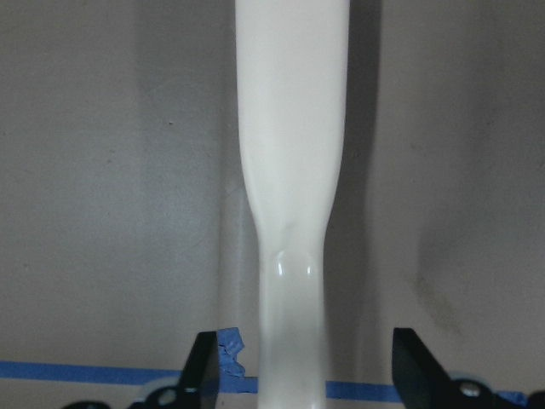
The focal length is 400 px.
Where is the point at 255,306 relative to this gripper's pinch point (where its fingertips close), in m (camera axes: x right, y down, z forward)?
(-0.022, -0.004, 0.047)

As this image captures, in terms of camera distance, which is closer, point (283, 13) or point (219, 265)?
point (283, 13)

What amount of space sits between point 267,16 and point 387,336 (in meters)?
0.164

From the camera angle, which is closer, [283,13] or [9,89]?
[283,13]

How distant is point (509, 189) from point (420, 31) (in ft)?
0.291

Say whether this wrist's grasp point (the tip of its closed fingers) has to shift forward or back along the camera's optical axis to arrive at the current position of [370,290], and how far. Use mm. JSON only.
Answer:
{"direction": "forward", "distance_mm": 45}

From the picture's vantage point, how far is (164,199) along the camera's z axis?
20.1cm

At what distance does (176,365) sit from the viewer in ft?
0.702

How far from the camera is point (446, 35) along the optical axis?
18.6cm

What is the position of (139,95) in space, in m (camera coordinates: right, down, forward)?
(-0.066, -0.054, 0.194)

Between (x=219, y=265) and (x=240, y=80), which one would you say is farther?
(x=219, y=265)

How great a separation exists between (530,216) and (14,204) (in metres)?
0.262

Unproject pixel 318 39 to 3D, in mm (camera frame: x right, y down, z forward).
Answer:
(15, -57, 137)

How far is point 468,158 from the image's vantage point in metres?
0.194

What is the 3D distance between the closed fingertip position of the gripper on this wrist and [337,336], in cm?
5.5

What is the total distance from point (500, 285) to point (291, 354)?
0.126 m

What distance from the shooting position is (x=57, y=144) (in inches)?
7.83

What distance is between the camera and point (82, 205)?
0.203m

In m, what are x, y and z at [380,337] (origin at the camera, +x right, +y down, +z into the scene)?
(0.056, 0.070, 0.209)

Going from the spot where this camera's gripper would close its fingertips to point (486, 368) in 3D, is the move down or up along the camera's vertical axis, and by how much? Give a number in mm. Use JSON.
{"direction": "down", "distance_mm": 29}

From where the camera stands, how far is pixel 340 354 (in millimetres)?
211

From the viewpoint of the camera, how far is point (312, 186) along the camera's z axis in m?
0.143

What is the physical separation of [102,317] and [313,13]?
0.181 m

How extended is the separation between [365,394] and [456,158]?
0.133 meters

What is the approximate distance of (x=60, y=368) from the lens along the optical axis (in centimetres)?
21.7
